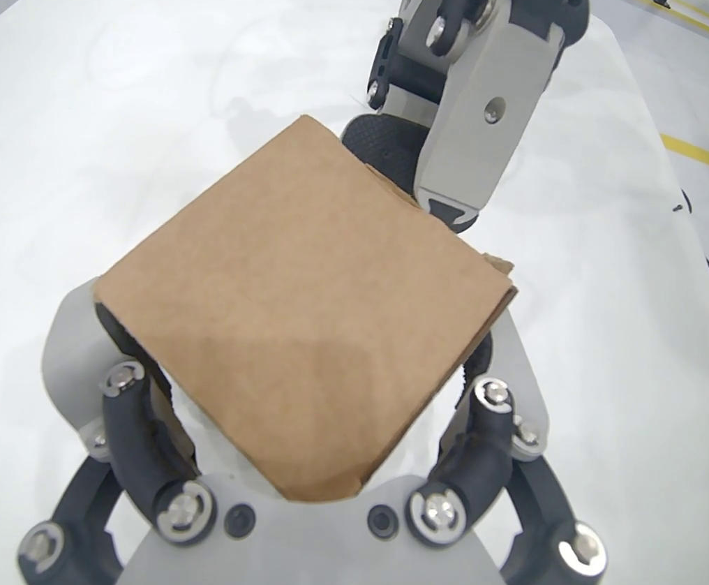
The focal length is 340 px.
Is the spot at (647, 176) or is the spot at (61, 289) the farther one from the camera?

the spot at (647, 176)

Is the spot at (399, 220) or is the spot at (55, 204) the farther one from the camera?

the spot at (55, 204)

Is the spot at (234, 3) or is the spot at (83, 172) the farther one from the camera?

the spot at (234, 3)

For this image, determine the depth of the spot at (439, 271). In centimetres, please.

9.4 cm

